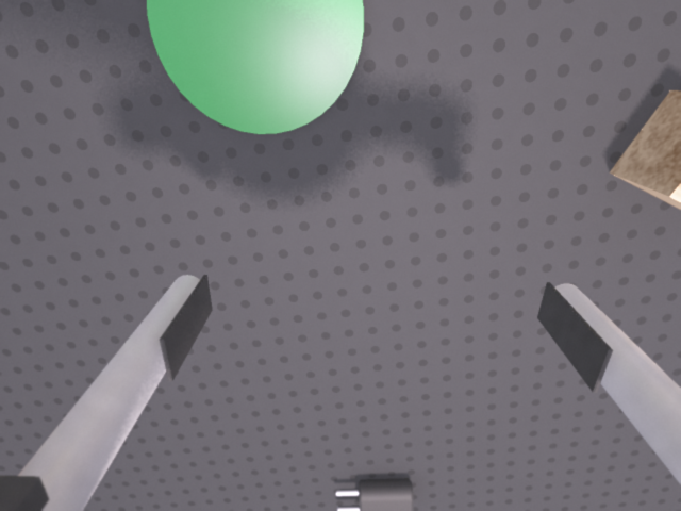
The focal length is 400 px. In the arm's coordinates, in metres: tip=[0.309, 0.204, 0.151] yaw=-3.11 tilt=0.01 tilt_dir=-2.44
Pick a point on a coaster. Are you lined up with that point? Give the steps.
Coaster: at (259, 56)
Going straight down, the gripper lands at: (363, 208)
Offset right in the image ~ -0.049 m
Offset up in the image ~ 0.070 m
Image right, in the arm's axes = (cos(yaw), sin(yaw)) = (cos(-3.11), sin(-3.11)) = (-1.000, -0.032)
Image up, in the arm's axes = (-sin(yaw), cos(yaw)) = (0.032, -1.000)
Move = offset right * image right + offset up * image up = -0.049 * (-1.000, -0.032) + 0.070 * (0.032, -1.000) = (0.051, -0.068) m
Goal = tip + move = (0.309, 0.204) + (0.051, -0.068) = (0.360, 0.136) m
Length of the move = sqrt(0.051**2 + (-0.068)**2) = 0.085 m
Lined up (within 0.02 m)? 0.085 >= 0.02, so no
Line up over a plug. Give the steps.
Plug: at (380, 495)
Going straight down, the gripper lands at: (363, 208)
Offset right in the image ~ 0.020 m
Offset up in the image ~ -0.205 m
Image right, in the arm's axes = (cos(yaw), sin(yaw)) = (cos(-3.11), sin(-3.11)) = (-1.000, -0.032)
Image up, in the arm's axes = (-sin(yaw), cos(yaw)) = (0.032, -1.000)
Move = offset right * image right + offset up * image up = 0.020 * (-1.000, -0.032) + (-0.205) * (0.032, -1.000) = (-0.027, 0.204) m
Goal = tip + move = (0.309, 0.204) + (-0.027, 0.204) = (0.282, 0.408) m
Length of the move = sqrt((-0.027)**2 + 0.204**2) = 0.206 m
Lined up already (within 0.02 m)? 0.206 >= 0.02, so no
